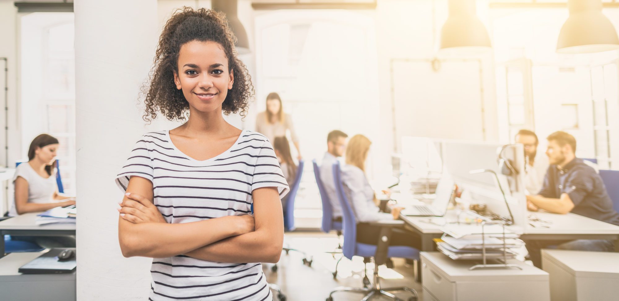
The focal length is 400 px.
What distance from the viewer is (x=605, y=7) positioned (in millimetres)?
5465

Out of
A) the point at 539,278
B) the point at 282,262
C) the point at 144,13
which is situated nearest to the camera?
the point at 144,13

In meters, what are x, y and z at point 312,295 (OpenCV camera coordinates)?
(0.02, 1.20, 3.27)

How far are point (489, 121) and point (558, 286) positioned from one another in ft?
11.9

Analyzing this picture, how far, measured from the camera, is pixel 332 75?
573 cm

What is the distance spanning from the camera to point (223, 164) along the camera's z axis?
3.11 feet

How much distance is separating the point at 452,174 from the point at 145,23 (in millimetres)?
2970

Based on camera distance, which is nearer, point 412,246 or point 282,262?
point 412,246

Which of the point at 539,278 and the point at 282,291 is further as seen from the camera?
the point at 282,291

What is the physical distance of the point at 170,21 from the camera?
104 cm

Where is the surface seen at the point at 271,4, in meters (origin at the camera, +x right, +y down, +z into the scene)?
(-0.53, -2.02, 5.47)

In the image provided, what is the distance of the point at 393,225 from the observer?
9.08 feet

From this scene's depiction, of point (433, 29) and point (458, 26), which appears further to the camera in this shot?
point (433, 29)

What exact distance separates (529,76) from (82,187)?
219 inches

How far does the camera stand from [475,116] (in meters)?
5.52

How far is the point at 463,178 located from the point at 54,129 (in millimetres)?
5439

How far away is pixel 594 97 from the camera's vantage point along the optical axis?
5195 mm

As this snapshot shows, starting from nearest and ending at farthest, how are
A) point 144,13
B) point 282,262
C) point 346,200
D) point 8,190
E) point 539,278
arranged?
1. point 144,13
2. point 539,278
3. point 346,200
4. point 282,262
5. point 8,190

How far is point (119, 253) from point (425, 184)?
2.94 metres

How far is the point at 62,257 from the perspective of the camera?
212 centimetres

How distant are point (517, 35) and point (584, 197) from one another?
3261 millimetres

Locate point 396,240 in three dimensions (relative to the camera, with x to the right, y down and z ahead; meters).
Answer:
(0.65, 0.68, 2.97)

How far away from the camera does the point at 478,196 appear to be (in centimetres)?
321
